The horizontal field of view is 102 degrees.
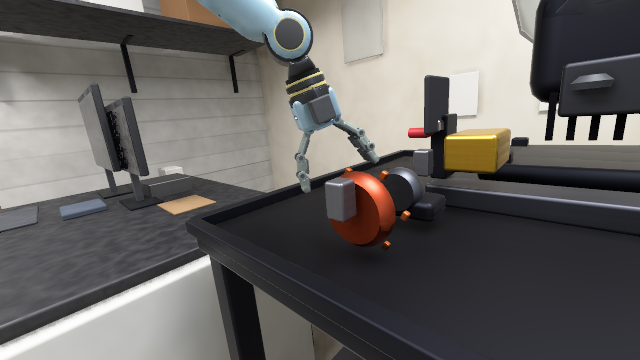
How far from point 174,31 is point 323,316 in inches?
96.99

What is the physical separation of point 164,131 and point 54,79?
2.683 ft

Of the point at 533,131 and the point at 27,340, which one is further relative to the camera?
the point at 533,131

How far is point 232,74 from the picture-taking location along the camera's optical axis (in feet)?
9.686

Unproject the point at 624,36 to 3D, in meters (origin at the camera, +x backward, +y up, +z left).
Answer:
(-0.563, 0.308, -0.653)

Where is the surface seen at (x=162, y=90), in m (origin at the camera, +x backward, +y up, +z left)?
(-2.540, 0.866, 1.525)

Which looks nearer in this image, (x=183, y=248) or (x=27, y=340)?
(x=27, y=340)

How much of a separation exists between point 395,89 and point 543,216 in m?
1.834

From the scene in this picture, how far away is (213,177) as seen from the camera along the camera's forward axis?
2.991 m

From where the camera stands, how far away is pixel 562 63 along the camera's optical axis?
636mm

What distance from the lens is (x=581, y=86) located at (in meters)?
0.566

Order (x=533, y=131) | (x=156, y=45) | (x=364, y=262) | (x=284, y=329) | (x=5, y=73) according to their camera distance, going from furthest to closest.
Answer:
(x=156, y=45) → (x=5, y=73) → (x=533, y=131) → (x=284, y=329) → (x=364, y=262)

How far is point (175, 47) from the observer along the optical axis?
8.070 feet

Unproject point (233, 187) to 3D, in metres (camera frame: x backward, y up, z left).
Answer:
(-1.474, -0.042, 0.486)

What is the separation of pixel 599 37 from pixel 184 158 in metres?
2.974

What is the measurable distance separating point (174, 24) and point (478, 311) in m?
2.417

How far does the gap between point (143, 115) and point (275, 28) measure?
8.725 feet

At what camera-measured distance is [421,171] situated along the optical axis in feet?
1.937

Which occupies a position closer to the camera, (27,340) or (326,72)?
(27,340)

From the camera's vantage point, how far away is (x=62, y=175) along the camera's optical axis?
82.47 inches

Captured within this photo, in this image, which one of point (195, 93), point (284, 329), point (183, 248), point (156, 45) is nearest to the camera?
point (183, 248)

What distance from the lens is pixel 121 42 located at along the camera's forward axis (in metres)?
2.180

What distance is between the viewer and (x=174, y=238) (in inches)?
33.62
